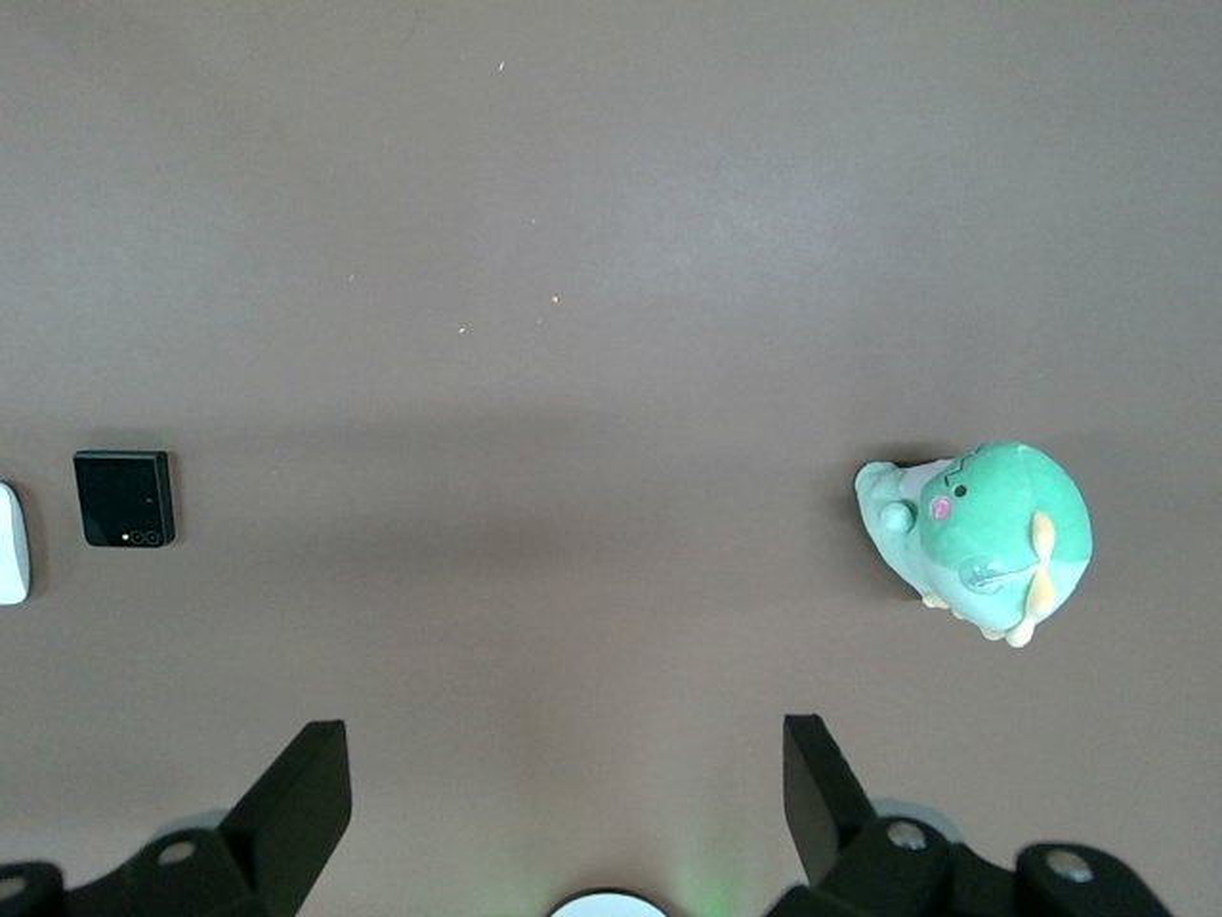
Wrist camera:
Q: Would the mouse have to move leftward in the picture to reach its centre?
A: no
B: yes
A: A
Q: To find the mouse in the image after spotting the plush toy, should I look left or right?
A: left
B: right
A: A
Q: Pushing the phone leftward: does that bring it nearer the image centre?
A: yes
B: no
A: B
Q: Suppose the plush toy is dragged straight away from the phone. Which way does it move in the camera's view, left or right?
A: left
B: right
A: B
